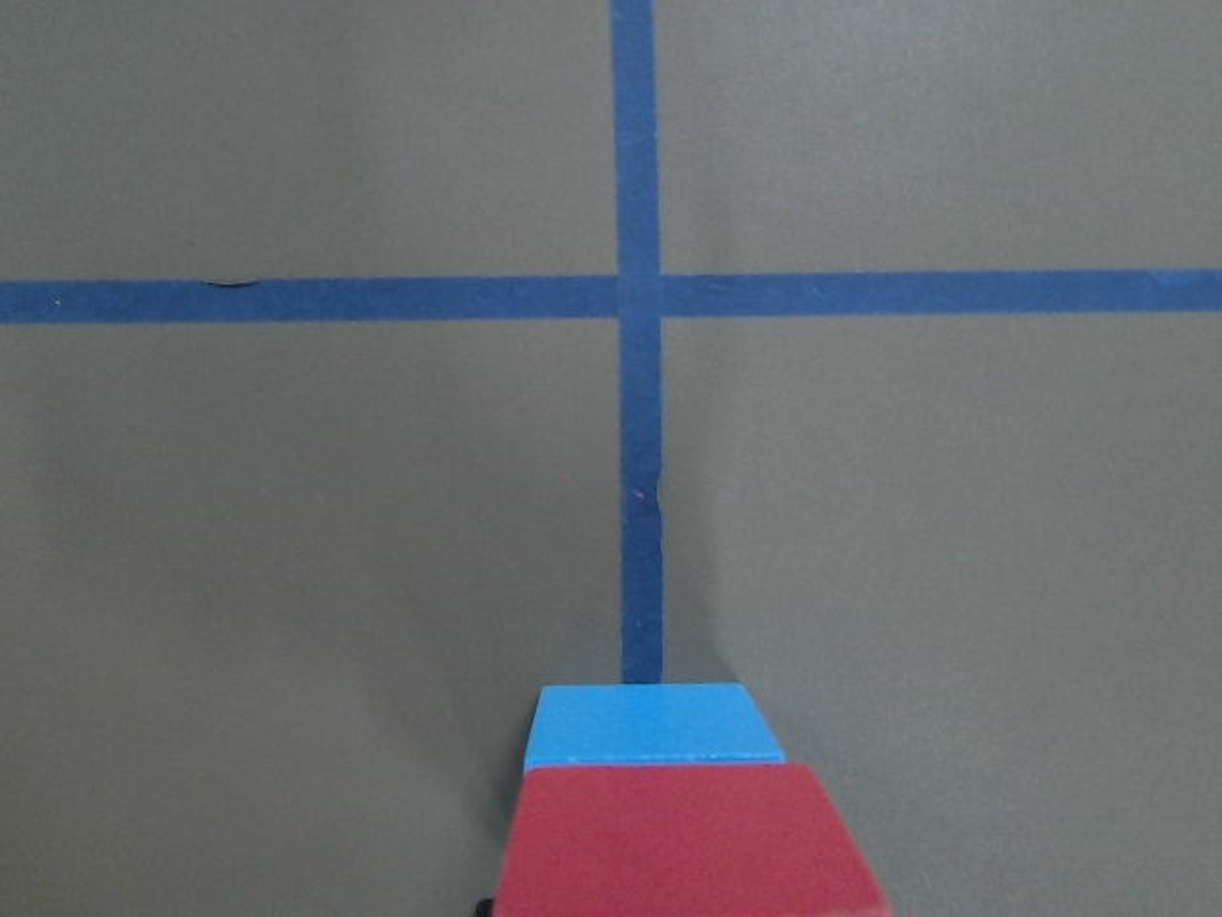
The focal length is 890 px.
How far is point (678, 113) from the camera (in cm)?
20.7
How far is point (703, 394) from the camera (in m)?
0.210
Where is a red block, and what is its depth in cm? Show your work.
Location: (707, 839)
Edges: (510, 840), (852, 840)
Size in pixels = 852 − 510 = 342 px
Physical size ≈ 5.1 cm
Distance from the camera = focal length × physical size / size in pixels = 890 × 5.1 / 342 = 13.3 cm
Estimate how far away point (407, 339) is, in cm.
20.9
